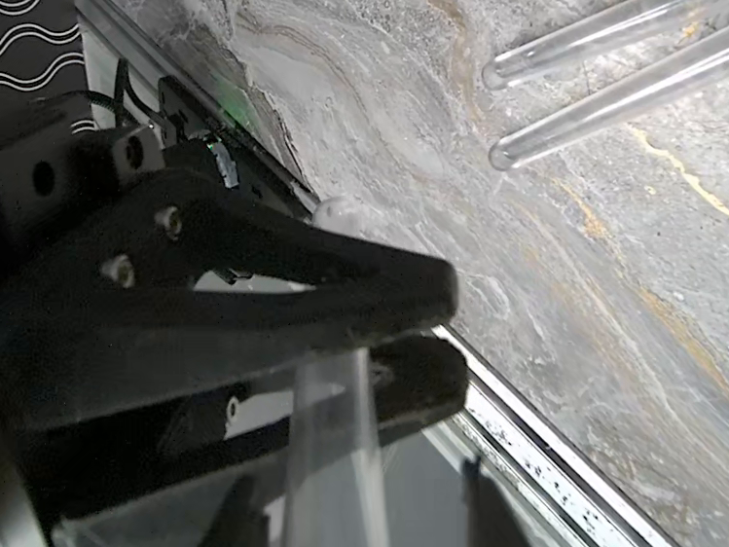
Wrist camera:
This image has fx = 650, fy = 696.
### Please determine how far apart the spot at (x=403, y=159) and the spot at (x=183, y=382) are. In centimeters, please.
Roughly 25.1 cm.

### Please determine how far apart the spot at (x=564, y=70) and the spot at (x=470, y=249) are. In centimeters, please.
Roughly 11.2 cm.

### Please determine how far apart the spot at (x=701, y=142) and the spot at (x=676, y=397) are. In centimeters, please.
Roughly 10.6 cm.

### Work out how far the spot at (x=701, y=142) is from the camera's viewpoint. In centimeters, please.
Roughly 22.6 cm.

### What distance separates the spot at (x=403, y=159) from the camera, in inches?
Roughly 13.8 in.

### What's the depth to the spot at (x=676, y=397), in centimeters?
Roughly 28.2 cm.

